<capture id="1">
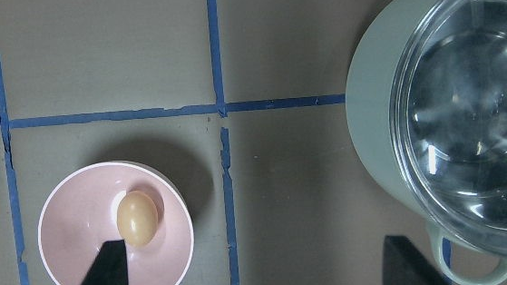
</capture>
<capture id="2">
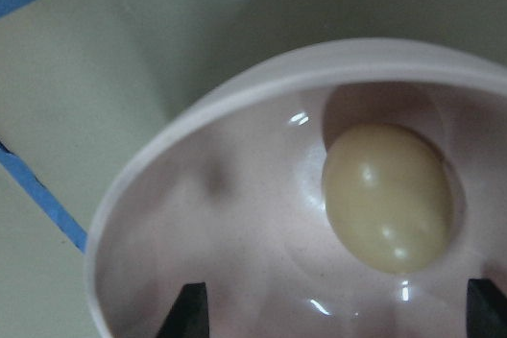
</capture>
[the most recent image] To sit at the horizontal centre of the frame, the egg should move left.
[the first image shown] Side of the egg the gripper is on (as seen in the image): right
